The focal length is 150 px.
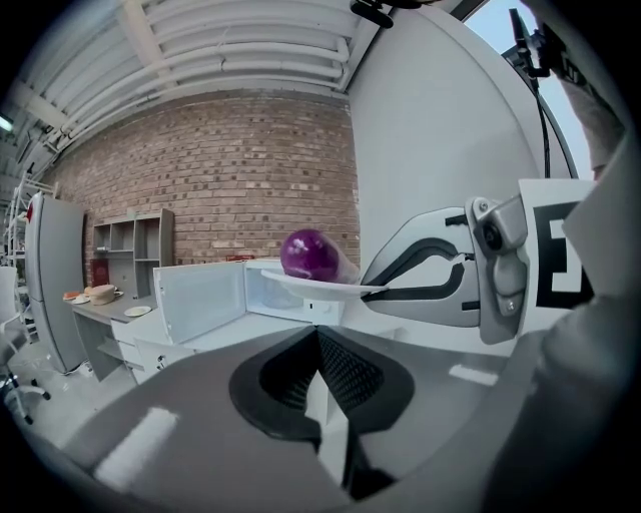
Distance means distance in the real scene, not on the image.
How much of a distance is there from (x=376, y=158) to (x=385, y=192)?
0.28 meters

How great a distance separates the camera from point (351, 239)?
3.696ft

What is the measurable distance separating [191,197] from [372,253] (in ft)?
4.32

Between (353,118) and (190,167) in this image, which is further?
(353,118)

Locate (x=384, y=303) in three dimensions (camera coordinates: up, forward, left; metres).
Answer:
(-0.043, 0.125, -0.058)

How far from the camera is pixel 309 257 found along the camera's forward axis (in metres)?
0.10

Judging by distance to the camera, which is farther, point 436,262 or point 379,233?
point 379,233

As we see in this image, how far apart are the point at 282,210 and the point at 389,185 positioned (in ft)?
2.31

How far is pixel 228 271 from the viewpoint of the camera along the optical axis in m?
0.55

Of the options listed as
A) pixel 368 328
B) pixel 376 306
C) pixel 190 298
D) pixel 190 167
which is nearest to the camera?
pixel 376 306

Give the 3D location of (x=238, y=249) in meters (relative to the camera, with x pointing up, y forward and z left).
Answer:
(0.033, 0.923, 0.527)

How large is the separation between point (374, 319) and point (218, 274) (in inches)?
25.55

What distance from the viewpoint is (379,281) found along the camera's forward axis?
5.19 inches

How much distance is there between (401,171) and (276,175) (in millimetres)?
803

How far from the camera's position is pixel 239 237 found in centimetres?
92.3

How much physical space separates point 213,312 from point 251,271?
245mm

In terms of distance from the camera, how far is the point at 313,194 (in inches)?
41.12

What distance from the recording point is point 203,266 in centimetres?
44.3

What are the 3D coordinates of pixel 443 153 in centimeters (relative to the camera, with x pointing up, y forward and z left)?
(45.3, 48.7, -55.3)

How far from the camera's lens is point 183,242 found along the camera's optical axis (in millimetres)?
817

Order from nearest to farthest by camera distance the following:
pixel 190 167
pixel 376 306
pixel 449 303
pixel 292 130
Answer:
pixel 449 303 → pixel 376 306 → pixel 190 167 → pixel 292 130

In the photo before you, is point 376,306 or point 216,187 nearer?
point 376,306

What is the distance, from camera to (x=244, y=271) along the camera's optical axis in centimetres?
62.5
